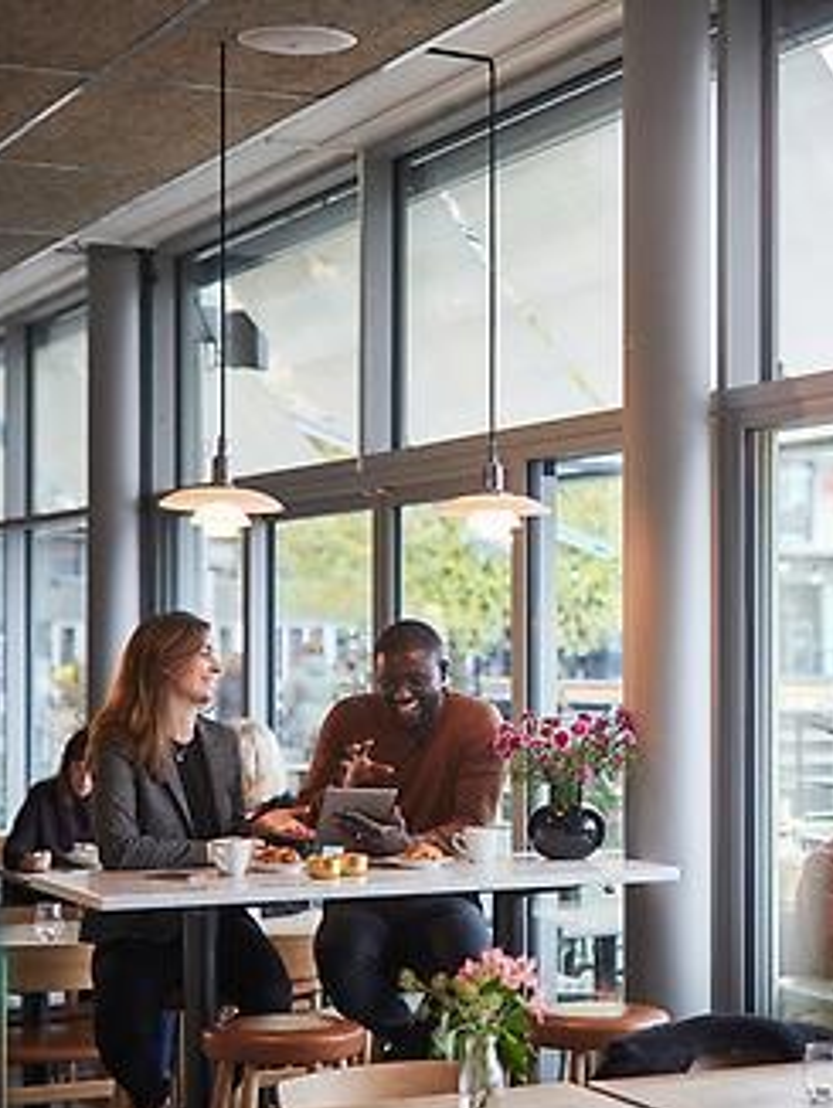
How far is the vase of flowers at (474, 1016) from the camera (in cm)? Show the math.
Opposite edges: (401, 990), (539, 991)
Real span: about 23.6 cm
Span in the image = sqrt((539 - 401)^2 + (991 - 990)^2) = 138 px
Focal length: about 2270 px
Distance = focal length * real span / span in the image = 2270 * 23.6 / 138 = 388.2 cm
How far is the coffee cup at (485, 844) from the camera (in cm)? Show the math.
Opposite edges: (453, 844), (510, 844)
Real span: about 16.6 cm
Span in the image = 510 - 453 = 57 px
Distance = focal length * real span / span in the image = 2270 * 16.6 / 57 = 661.1 cm
